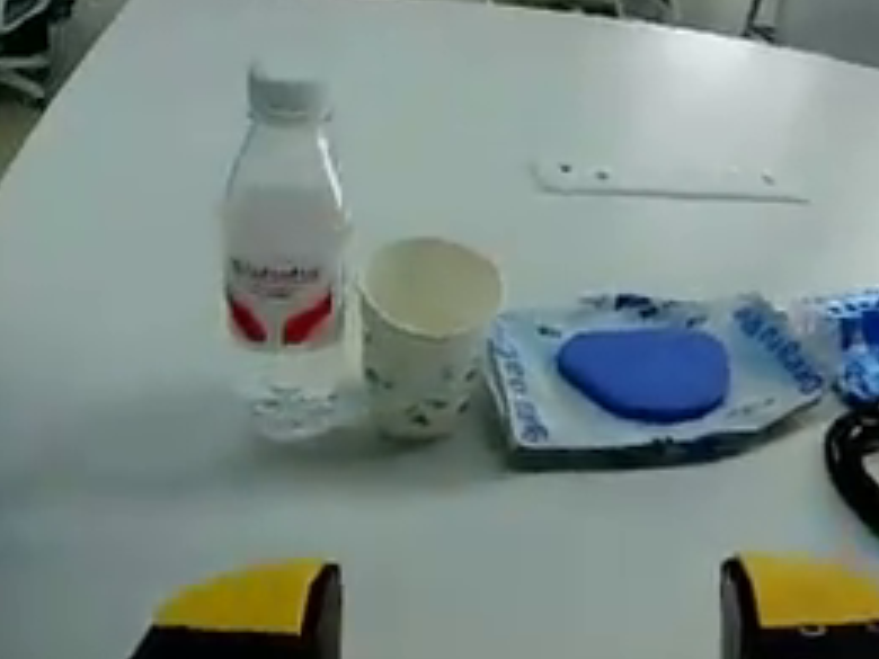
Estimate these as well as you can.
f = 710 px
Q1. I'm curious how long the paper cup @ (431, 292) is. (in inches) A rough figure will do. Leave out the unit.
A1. 4

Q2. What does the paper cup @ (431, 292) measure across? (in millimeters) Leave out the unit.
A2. 53

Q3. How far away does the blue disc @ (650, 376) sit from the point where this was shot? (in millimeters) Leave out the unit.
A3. 397

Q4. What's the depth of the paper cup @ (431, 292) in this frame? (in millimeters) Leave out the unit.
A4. 349

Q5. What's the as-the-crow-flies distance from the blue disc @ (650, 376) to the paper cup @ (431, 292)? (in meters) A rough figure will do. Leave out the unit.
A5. 0.14

